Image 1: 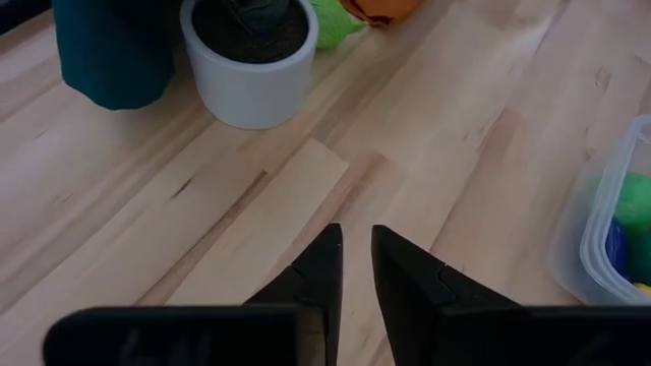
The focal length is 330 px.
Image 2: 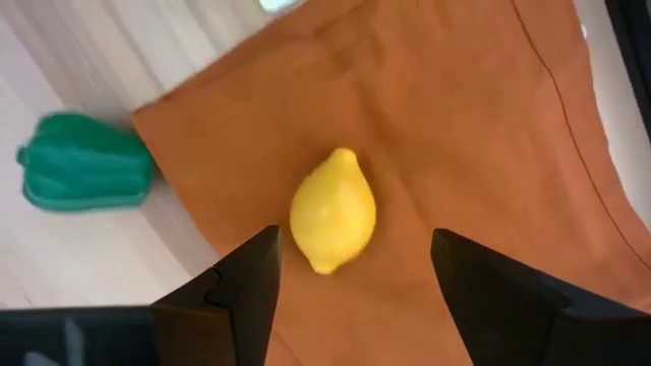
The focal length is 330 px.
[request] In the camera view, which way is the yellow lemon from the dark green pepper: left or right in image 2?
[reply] right
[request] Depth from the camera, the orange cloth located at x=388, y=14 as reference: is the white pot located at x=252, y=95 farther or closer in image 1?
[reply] closer
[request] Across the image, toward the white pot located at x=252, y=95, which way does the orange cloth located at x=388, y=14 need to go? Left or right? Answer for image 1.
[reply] left
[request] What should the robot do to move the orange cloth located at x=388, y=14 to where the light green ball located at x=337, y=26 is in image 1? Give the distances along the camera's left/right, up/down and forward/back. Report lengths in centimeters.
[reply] 5.5 left, 3.1 down, 3.8 back
